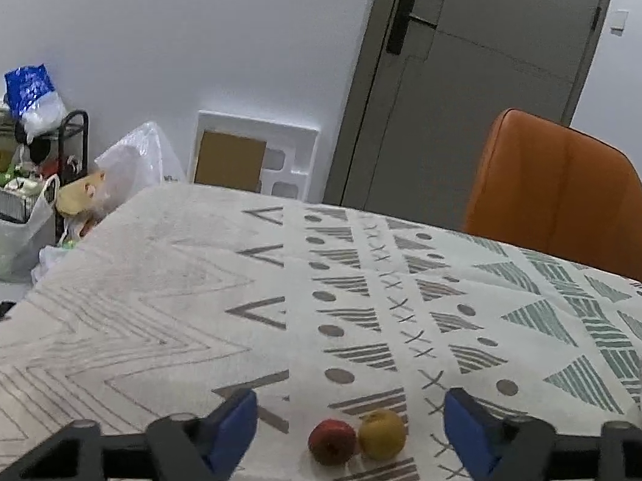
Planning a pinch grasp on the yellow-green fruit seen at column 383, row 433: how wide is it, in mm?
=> 27 mm
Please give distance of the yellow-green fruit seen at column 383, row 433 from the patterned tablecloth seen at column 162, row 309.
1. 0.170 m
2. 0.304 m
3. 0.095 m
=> 1
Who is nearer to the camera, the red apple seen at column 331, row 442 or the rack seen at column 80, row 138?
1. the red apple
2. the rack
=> 1
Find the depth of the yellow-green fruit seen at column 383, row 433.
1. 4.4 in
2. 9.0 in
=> 2
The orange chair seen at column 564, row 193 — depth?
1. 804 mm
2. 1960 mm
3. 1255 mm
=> 1
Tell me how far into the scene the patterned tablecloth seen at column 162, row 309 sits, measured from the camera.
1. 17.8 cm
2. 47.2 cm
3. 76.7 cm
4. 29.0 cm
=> 4
